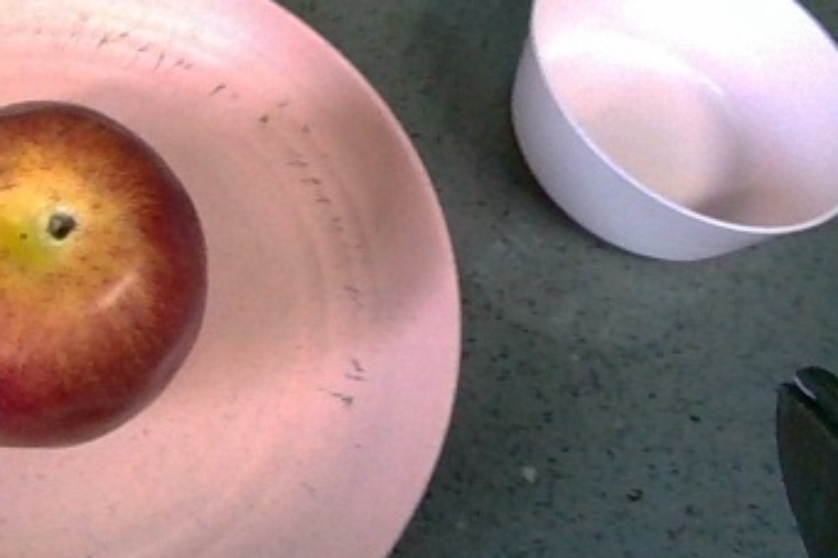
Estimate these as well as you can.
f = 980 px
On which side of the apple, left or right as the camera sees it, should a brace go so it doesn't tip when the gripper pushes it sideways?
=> left
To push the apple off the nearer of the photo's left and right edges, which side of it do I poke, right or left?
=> right
